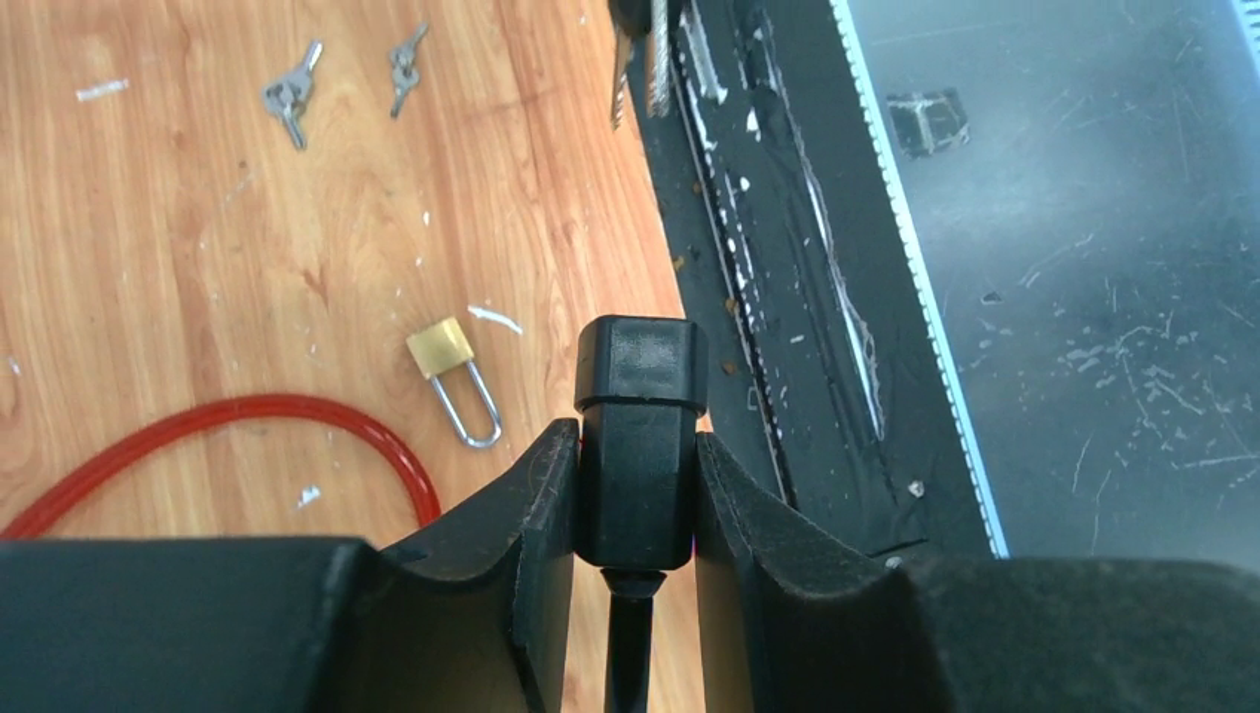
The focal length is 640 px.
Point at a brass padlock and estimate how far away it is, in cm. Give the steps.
Location: (439, 345)
Edge pixels: (429, 327), (489, 446)
Span in pixels = √((489 − 429)² + (446 − 327)²) = 133 px
Real span ≈ 7.4 cm
Depth = focal length × real span / span in pixels = 640 × 7.4 / 133 = 35.6 cm
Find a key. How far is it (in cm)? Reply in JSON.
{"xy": [404, 73], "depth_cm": 38.1}
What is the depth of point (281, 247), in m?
0.36
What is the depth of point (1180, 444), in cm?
43.4
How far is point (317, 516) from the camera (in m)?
0.34
